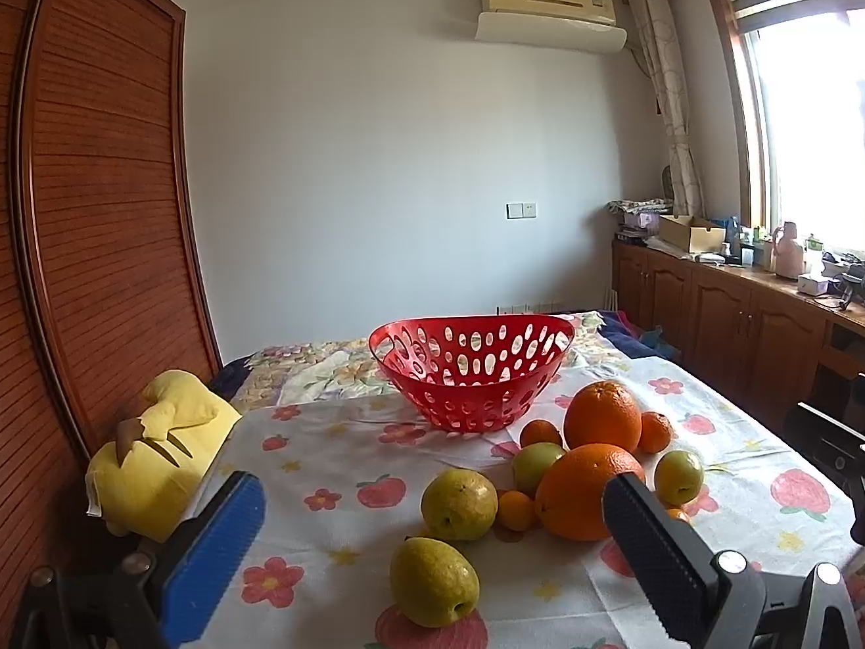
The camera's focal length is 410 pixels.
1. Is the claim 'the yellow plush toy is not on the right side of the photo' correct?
Yes.
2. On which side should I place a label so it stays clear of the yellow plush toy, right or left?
Right.
